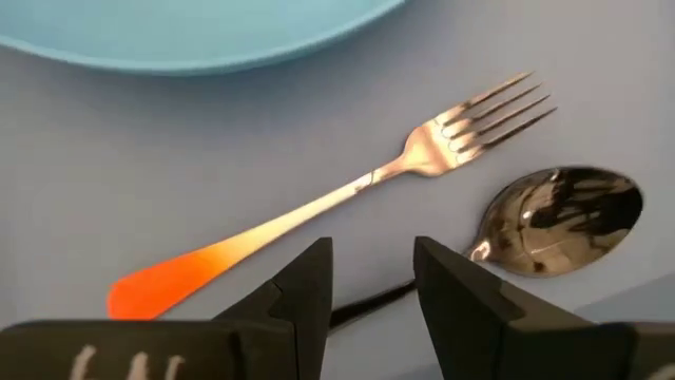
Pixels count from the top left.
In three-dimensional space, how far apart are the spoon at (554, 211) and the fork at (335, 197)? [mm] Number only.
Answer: 81
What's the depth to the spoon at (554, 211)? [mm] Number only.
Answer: 125
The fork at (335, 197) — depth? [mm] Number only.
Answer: 129
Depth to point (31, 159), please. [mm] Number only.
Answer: 129
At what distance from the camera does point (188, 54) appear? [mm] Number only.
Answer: 125
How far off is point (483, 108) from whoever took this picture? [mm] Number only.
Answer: 138
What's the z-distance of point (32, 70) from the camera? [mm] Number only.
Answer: 133
